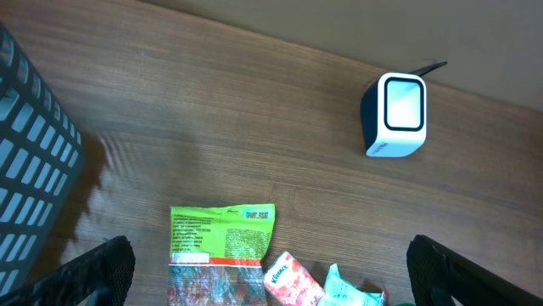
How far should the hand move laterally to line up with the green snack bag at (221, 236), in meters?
Lining my fingers up with the green snack bag at (221, 236) takes a sideways move of 0.066 meters left.
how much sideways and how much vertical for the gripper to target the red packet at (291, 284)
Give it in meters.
You point straight at the red packet at (291, 284) after moving 0.025 meters right and 0.236 meters down.
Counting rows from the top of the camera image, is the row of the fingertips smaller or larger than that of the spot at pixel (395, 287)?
The row number is smaller for the fingertips.
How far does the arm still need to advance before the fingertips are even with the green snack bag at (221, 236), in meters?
Looking down the gripper's axis, the fingertips are behind the green snack bag at (221, 236) by 0.207 meters.
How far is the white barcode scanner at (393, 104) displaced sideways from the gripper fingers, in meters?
To line the gripper up with the white barcode scanner at (393, 104), it needs to move 0.190 meters right.
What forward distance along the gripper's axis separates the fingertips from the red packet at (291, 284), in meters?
Counting only the direction the gripper points, the red packet at (291, 284) is ahead of the jaw tips by 0.174 meters.
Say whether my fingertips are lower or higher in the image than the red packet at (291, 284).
The fingertips are higher in the image.
